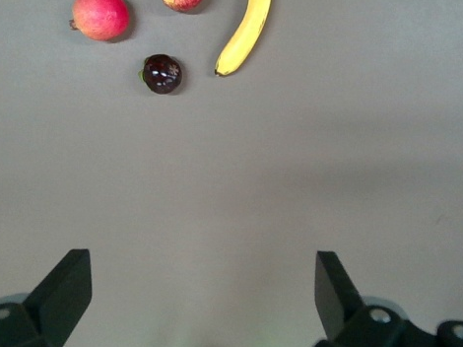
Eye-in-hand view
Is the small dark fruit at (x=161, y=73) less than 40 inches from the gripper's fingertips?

yes

